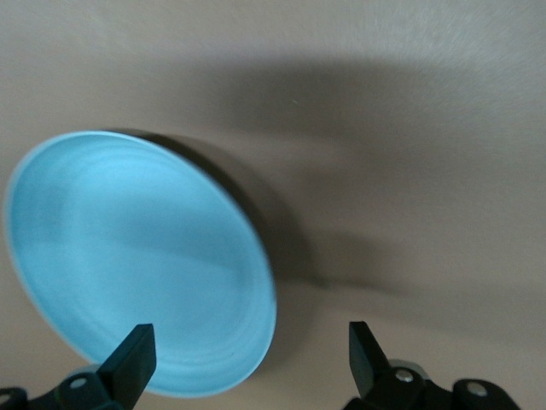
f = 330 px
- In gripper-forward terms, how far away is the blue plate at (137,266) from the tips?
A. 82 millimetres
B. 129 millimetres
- A
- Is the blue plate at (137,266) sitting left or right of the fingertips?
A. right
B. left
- B
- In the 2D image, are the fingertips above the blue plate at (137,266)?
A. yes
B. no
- B
